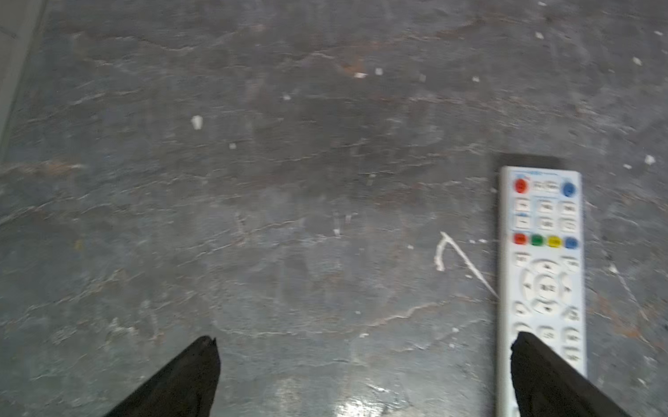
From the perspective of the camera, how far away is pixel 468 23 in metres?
0.211

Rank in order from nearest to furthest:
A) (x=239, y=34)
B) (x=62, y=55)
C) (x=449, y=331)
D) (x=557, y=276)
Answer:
(x=557, y=276)
(x=449, y=331)
(x=239, y=34)
(x=62, y=55)

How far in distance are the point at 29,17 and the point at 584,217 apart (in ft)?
1.526

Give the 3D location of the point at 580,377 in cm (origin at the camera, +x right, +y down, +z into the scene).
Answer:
(5.5, 3.5, 6.4)

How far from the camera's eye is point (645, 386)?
18.4cm

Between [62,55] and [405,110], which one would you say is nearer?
[405,110]

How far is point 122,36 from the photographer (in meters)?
0.254

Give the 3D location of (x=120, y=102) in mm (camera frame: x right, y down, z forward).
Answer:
(-167, -80, 251)

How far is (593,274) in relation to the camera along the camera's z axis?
192 millimetres

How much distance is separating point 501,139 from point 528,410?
0.171 meters

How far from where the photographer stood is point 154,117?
0.246m

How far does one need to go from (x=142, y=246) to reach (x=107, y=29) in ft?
0.556

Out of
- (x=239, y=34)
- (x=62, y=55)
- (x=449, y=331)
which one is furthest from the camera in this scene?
(x=62, y=55)

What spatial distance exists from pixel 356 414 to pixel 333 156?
0.168 metres

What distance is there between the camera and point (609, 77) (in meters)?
0.194

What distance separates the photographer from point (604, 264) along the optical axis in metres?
0.191

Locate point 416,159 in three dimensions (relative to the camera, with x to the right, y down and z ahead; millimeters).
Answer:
(61, -35, 213)

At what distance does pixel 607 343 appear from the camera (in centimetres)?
18.9

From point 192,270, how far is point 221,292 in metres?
0.027

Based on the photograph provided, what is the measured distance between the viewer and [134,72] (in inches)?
9.87

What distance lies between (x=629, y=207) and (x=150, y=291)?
1.144ft

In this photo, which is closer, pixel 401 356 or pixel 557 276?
pixel 557 276
